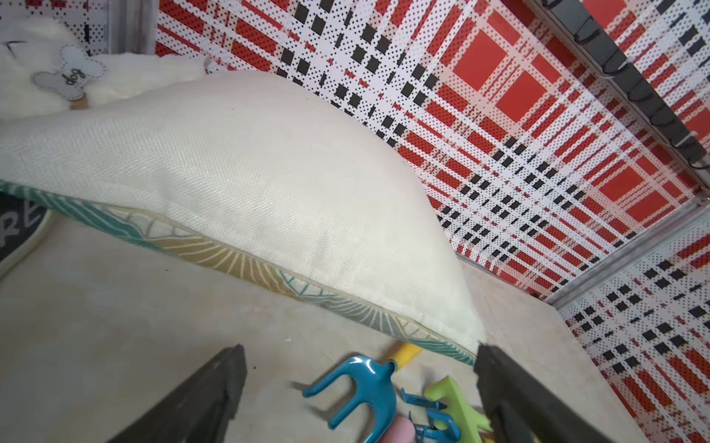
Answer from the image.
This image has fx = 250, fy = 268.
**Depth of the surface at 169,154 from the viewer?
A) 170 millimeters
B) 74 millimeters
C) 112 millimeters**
A) 170 millimeters

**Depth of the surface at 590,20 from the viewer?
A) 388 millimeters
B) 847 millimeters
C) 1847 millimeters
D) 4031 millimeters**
A) 388 millimeters

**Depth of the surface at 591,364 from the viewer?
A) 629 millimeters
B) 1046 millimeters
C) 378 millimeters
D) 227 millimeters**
A) 629 millimeters

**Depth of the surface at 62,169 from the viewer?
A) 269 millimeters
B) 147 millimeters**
B) 147 millimeters

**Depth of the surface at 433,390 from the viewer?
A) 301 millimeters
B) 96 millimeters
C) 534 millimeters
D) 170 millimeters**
A) 301 millimeters

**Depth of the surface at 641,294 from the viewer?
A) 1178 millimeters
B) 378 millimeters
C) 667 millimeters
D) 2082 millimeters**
C) 667 millimeters

